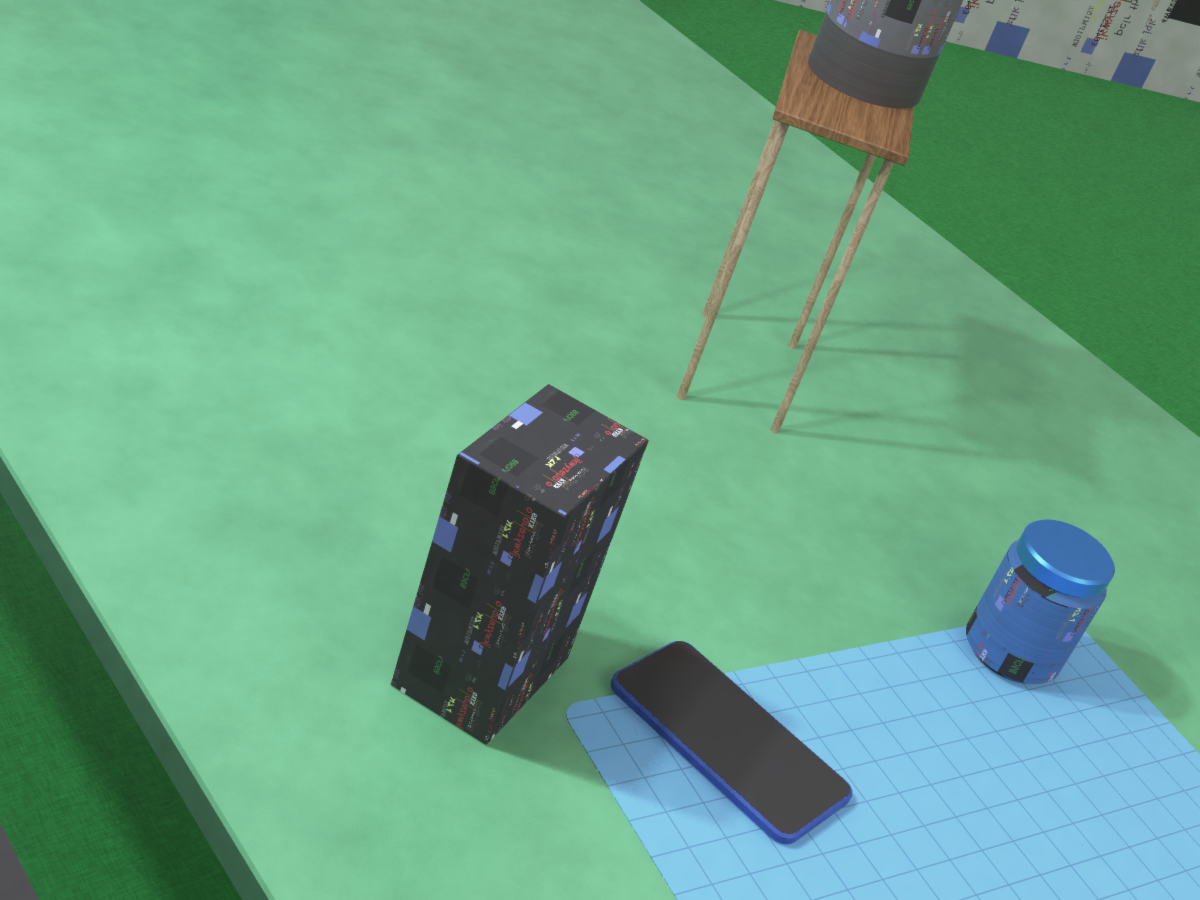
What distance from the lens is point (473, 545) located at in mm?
877

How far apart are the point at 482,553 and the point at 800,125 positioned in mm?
424

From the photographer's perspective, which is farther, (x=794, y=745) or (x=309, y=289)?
(x=309, y=289)

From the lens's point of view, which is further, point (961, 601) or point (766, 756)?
point (961, 601)

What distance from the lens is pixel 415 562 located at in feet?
3.427

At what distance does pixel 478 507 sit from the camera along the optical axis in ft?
2.835

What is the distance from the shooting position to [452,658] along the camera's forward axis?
92.0cm

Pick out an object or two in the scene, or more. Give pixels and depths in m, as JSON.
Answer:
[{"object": "phone", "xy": [732, 741], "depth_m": 0.983}]

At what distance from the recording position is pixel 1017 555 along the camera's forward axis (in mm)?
1092

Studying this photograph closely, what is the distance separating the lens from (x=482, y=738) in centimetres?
93.5

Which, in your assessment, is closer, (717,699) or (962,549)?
(717,699)

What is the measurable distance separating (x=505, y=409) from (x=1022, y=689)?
412mm

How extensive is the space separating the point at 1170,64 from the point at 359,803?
3.818m

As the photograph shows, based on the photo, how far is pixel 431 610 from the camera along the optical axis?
35.91 inches

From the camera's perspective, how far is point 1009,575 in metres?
1.089

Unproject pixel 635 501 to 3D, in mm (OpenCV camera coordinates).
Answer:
(25, 36, 1160)

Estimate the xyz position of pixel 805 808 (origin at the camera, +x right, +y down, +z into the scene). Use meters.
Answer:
(0.119, 0.207, 0.955)

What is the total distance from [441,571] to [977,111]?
310.3 cm
